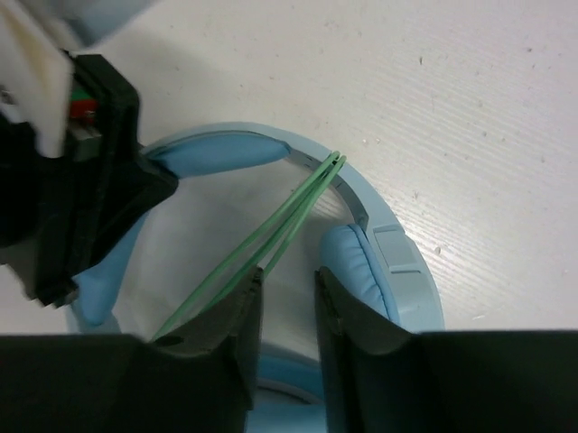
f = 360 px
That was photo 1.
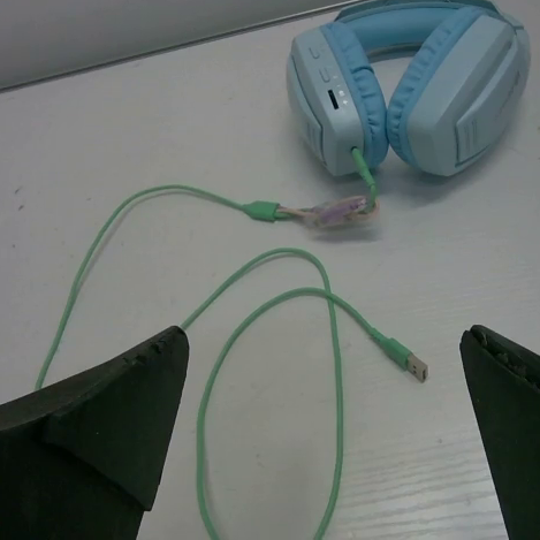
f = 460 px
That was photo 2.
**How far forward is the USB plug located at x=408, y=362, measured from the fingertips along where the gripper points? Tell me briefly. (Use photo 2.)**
About 5.2 centimetres along the axis.

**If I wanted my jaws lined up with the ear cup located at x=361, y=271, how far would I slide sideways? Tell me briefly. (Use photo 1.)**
Estimate: 3.6 centimetres right.

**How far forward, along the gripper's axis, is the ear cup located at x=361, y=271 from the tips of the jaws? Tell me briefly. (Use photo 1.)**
1.2 centimetres from the fingertips.

